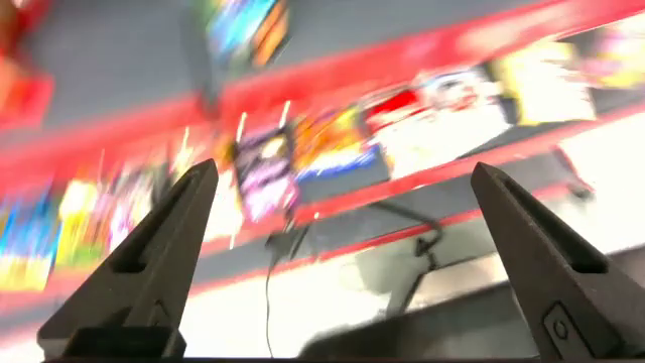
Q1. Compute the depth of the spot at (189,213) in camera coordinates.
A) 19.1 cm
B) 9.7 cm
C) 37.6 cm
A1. B

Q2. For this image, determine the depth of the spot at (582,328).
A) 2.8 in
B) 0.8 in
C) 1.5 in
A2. A

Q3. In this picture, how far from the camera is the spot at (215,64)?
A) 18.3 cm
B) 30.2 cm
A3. B

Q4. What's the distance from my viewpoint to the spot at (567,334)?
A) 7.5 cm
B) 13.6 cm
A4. A

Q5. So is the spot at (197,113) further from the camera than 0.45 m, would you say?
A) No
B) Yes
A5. A

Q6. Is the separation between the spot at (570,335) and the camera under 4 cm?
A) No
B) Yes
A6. A

